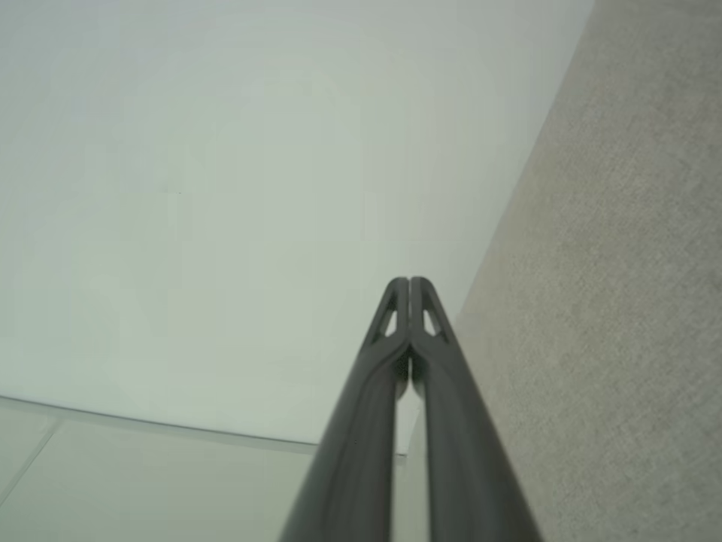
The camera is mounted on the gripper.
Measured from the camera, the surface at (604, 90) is 232 millimetres away.
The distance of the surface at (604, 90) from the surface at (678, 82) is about 71 millimetres.
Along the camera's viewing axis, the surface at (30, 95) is 619 millimetres out.
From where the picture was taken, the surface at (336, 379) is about 926 millimetres away.
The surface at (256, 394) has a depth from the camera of 1006 millimetres.
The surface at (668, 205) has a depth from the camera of 162 millimetres.
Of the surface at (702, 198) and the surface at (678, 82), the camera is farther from the surface at (678, 82).
